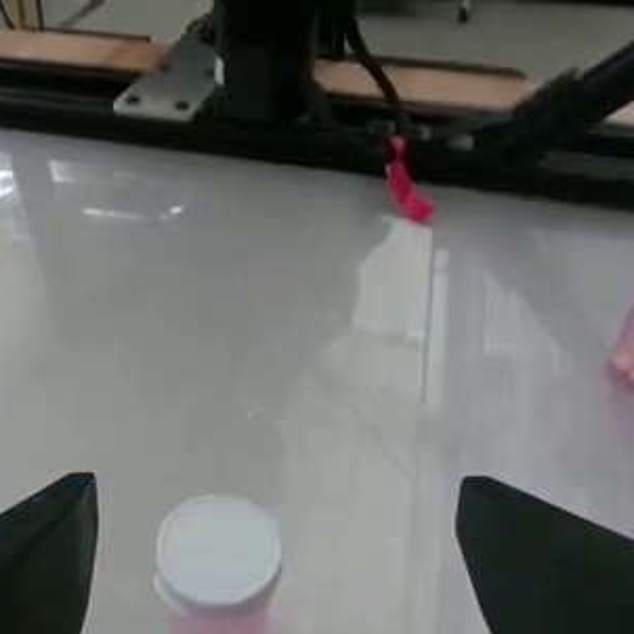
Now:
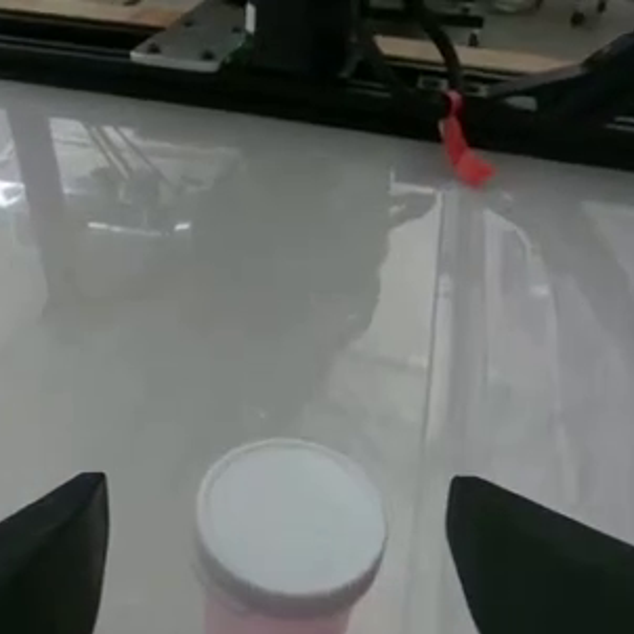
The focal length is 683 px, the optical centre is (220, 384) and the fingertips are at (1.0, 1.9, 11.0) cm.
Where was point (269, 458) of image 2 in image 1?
[208, 508]
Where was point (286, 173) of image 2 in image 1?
[256, 212]
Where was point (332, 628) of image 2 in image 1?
[254, 624]
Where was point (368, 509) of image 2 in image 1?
[272, 540]
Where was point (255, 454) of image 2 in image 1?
[199, 505]
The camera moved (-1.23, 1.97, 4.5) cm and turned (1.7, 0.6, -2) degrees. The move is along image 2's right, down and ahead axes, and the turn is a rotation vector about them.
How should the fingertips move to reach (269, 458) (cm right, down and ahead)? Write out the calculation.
In image 1: (208, 508)
Lens distortion: small
Without the rotation = (208, 508) rotated by (-1.7, -0.6, 2) degrees = (196, 528)
Parallax in x = 196 - 269 = -73 px
Pixels from centre = 196 - 220 = -24 px
Depth = (focal length * move right - pixels from centre * move ahead) / parallax = (683 * (-1.23) - (-24) * 4.5) / (-73) = (-840.09 - (-108)) / (-73) = -732.09 / (-73) = 10.0 cm
Right of the camera = (x - centre x) * depth / focal length = (269 - 220) * 10.0 / 683 = 0.7 cm
Down from the camera = (y - centre y) * depth / focal length = (458 - 384) * 10.0 / 683 = 1.1 cm
Offset = (right, down, depth) - fingertips = (0.7, 1.1, 10.0) - (1.0, 1.9, 11.0) = (-0.3, -0.8, -1.0) cm
Is that point where the fingertips would close? maybe
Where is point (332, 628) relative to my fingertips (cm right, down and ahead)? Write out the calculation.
In image 1: (254, 624)
Lens distortion: small
Without the rotation = (254, 624) rotated by (-1.7, -0.6, 2) degrees = (238, 648)
Parallax in x = 238 - 332 = -94 px
Pixels from centre = 238 - 220 = 18 px
Depth = (focal length * move right - pixels from centre * move ahead) / parallax = (683 * (-1.23) - 18 * 4.5) / (-94) = (-840.09 - 81) / (-94) = -921.09 / (-94) = 9.8 cm
Right of the camera = (x - centre x) * depth / focal length = (332 - 220) * 9.8 / 683 = 1.6 cm
Down from the camera = (y - centre y) * depth / focal length = (628 - 384) * 9.8 / 683 = 3.5 cm
Offset = (right, down, depth) - fingertips = (1.6, 3.5, 9.8) - (1.0, 1.9, 11.0) = (0.6, 1.6, -1.2) cm
Is that point where the fingertips would close? maybe
